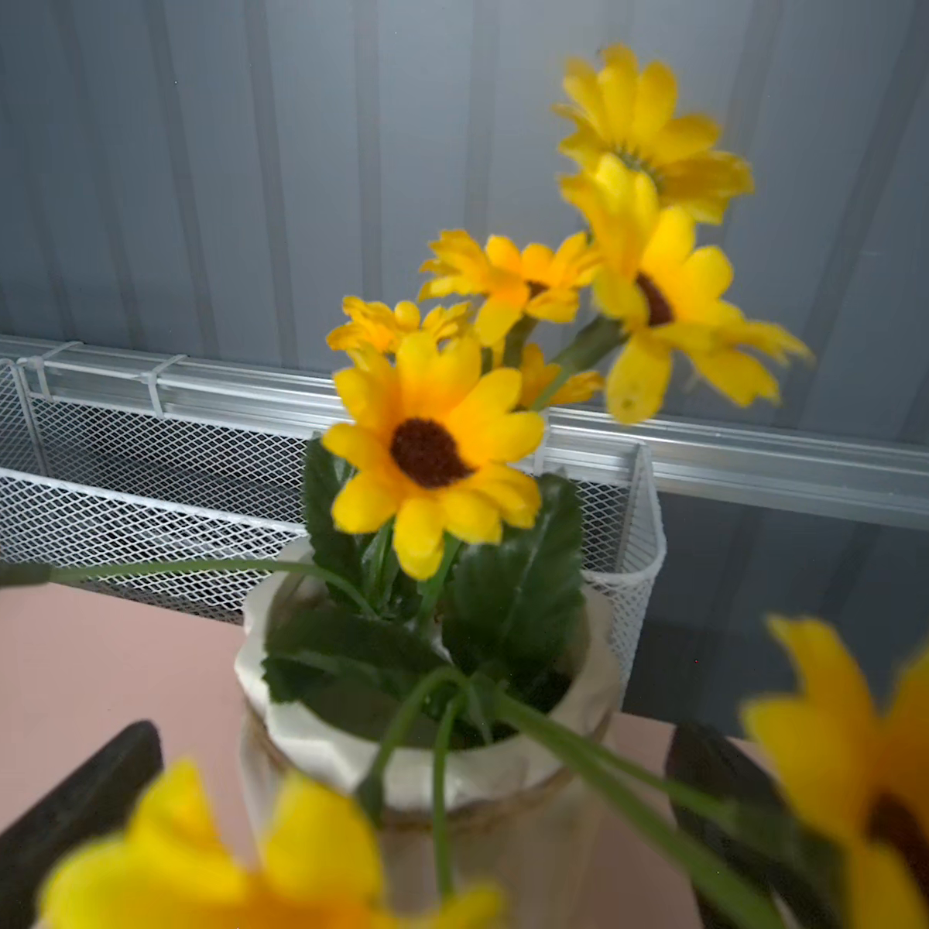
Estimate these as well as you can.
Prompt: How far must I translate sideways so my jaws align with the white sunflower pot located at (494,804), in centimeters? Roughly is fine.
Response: right: 1

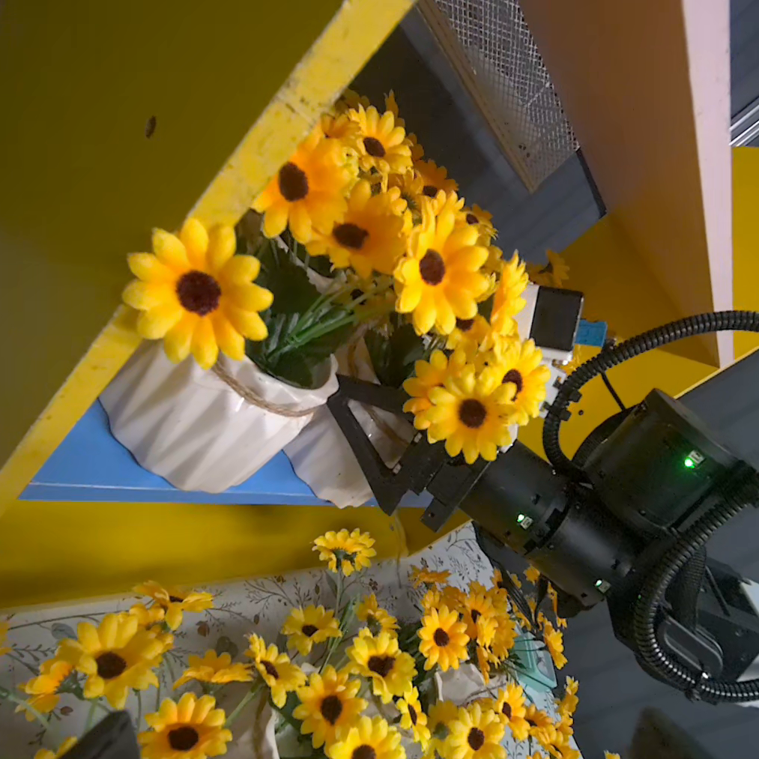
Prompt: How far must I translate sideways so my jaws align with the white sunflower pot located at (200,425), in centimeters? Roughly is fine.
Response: left: 8

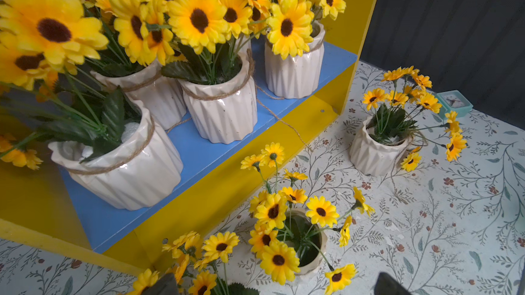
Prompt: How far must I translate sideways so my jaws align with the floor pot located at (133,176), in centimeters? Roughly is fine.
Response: left: 13

